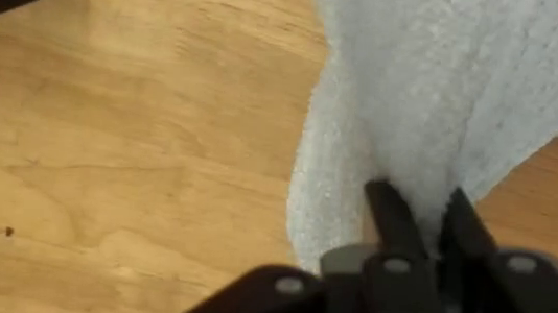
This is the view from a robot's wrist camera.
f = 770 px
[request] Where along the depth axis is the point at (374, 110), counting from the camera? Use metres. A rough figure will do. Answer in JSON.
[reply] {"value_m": 0.16}
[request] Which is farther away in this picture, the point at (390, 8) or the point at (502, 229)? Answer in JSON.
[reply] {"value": "point at (502, 229)"}
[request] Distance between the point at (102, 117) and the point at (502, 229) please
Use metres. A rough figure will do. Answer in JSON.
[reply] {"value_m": 0.22}
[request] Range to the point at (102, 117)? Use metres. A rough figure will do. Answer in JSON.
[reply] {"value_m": 0.41}
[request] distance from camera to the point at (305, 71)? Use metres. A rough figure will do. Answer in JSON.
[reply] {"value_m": 0.39}
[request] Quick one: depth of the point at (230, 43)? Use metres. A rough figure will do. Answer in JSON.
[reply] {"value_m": 0.38}
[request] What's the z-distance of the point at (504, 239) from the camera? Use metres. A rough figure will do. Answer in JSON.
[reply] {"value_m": 0.41}
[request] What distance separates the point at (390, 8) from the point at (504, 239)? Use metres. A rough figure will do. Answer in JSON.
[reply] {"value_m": 0.27}
